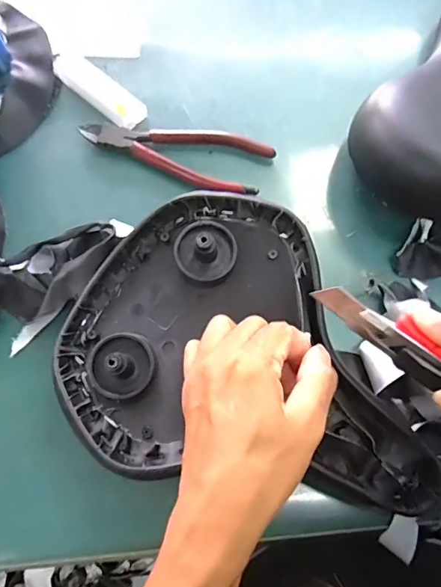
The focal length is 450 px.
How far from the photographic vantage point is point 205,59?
1.373 ft

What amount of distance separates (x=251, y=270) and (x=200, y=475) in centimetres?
13.6

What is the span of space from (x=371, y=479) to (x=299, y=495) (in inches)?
2.37

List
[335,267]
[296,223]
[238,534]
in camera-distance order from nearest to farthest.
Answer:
[238,534] < [296,223] < [335,267]

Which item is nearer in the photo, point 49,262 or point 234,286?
point 234,286

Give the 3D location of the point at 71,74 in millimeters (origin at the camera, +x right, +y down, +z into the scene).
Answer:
(-127, -187, 392)

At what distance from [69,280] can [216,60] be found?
9.89 inches

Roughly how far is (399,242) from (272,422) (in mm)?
217

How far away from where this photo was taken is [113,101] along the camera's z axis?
1.268ft

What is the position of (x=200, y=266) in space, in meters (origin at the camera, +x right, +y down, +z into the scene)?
(-0.013, -0.017, 0.290)

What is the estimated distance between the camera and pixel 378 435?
27.3 centimetres

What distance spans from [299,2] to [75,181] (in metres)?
0.271

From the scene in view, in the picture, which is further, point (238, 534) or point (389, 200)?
point (389, 200)

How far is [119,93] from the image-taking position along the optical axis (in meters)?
0.387

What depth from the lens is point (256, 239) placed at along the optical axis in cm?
29.2

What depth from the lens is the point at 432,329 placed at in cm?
22.2

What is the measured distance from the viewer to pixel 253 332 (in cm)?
24.7

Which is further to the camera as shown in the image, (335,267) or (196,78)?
(196,78)

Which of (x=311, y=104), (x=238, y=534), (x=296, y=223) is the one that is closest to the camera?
(x=238, y=534)

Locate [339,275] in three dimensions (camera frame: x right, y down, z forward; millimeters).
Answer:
(94, -14, 356)

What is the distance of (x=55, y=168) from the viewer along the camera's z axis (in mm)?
377

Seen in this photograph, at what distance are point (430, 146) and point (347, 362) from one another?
0.524 ft

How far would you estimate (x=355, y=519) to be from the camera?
301mm
